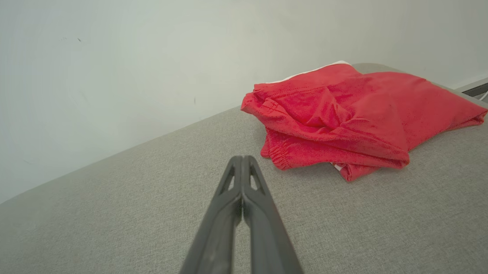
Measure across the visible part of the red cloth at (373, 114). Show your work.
Actual size ≈ 24.1 cm
Edges: (265, 141), (454, 94)
Size in pixels = sqrt((454 - 265)^2 + (141 - 94)^2) = 195 px
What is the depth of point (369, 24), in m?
0.56
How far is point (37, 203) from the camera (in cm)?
41.4
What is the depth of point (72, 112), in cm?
57.2
